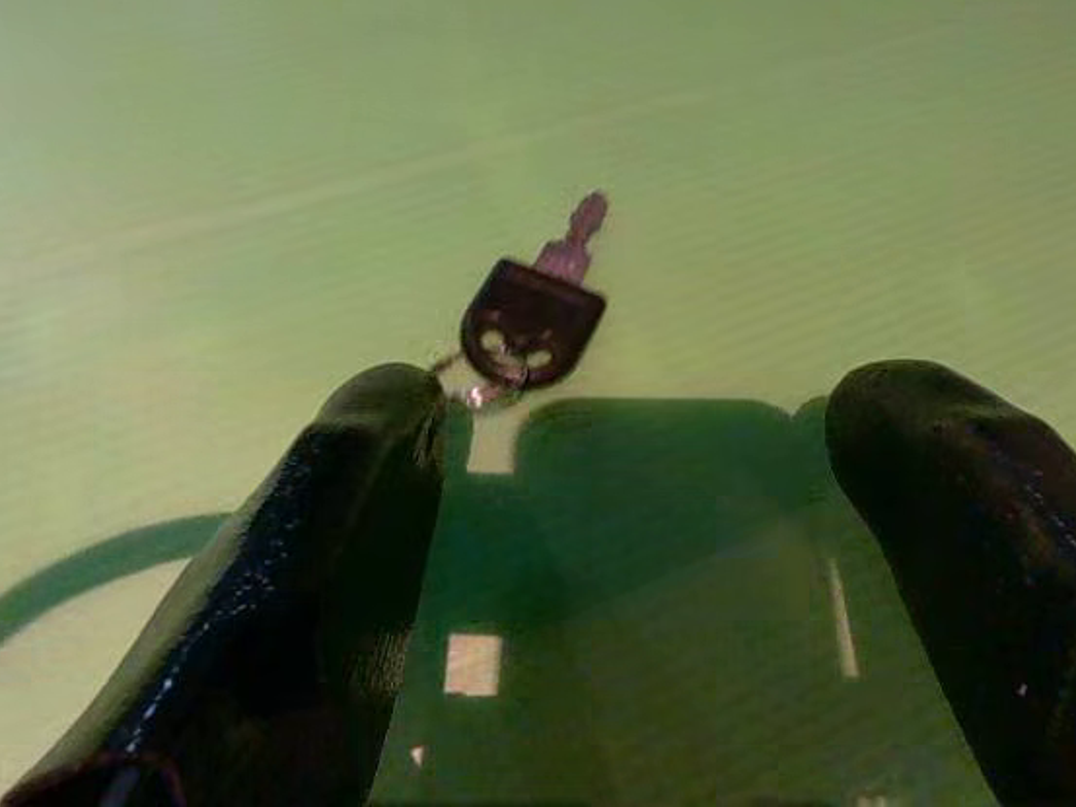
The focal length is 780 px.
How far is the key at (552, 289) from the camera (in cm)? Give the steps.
Actual span ≈ 1.9 cm
Opposite edges: (499, 261), (600, 315)
Apparent span = √((600 - 499)² + (315 - 261)²) = 115 px
Depth = focal length · actual span / apparent span = 780 · 1.9 / 115 = 12.9 cm
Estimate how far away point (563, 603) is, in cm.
10.4
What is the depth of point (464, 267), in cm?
12.7
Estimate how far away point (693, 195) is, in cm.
13.8
